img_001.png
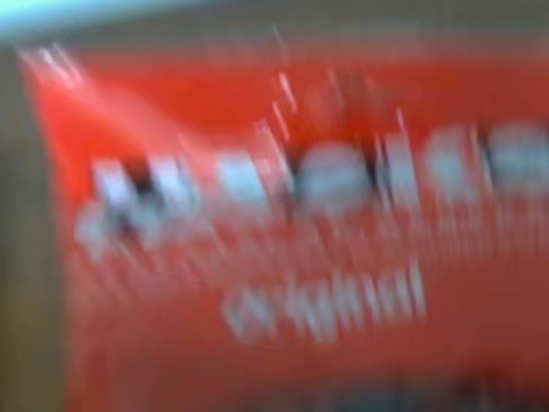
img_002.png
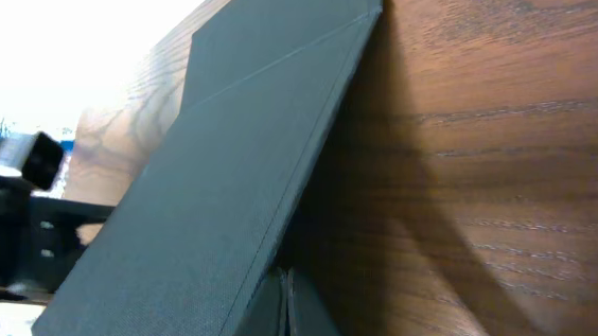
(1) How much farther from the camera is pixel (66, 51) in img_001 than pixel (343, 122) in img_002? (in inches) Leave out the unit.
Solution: 1.6
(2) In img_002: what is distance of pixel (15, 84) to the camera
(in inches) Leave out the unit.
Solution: 29.6
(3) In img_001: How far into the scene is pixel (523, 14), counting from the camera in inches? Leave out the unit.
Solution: 6.8
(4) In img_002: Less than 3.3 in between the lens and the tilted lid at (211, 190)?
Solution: no
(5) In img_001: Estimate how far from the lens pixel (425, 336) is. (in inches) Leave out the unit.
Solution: 4.1
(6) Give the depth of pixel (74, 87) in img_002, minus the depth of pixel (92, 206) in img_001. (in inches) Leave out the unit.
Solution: 26.5
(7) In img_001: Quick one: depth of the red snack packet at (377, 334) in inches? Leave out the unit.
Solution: 4.2
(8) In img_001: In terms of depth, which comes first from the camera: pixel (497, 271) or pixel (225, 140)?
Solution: pixel (497, 271)
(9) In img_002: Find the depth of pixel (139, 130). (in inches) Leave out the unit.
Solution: 15.5
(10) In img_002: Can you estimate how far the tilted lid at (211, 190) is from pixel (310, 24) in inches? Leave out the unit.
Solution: 3.9
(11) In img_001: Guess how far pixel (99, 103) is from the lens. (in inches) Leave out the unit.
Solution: 5.5
